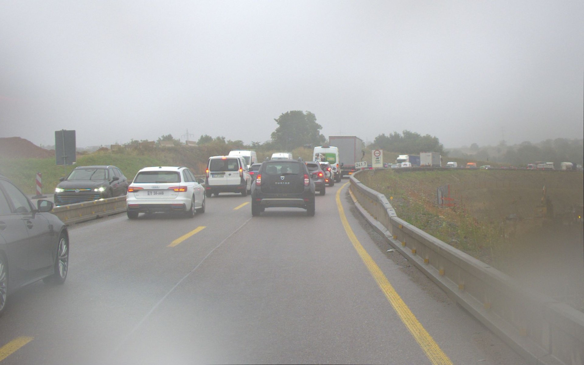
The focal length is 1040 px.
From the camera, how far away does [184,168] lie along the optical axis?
1086 inches

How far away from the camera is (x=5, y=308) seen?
8.77 meters

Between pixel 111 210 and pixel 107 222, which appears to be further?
pixel 111 210

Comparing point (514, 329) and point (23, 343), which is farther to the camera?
point (23, 343)

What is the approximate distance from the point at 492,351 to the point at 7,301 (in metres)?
4.07

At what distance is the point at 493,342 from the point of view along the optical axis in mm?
8061

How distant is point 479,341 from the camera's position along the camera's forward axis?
896 centimetres

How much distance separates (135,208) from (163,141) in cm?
190

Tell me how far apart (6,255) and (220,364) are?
2121 mm

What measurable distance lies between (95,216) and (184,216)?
7.67 ft

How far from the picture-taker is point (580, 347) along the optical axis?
6451 millimetres

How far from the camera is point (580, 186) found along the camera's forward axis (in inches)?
312

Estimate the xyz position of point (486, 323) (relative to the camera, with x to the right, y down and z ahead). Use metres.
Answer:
(1.79, 1.31, 9.50)

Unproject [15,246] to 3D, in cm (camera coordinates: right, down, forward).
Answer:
(-236, 58, 894)

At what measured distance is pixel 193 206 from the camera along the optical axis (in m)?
27.3

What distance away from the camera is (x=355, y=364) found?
315 inches

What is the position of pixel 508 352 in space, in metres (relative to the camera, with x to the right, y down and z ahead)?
(1.72, 1.36, 8.21)

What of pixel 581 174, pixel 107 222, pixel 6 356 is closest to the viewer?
pixel 581 174

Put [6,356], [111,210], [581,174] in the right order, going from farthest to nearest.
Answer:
[111,210], [6,356], [581,174]

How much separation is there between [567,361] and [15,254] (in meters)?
4.58

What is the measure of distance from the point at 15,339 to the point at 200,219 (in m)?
18.9

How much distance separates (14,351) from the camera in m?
8.62

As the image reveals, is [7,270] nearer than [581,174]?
No
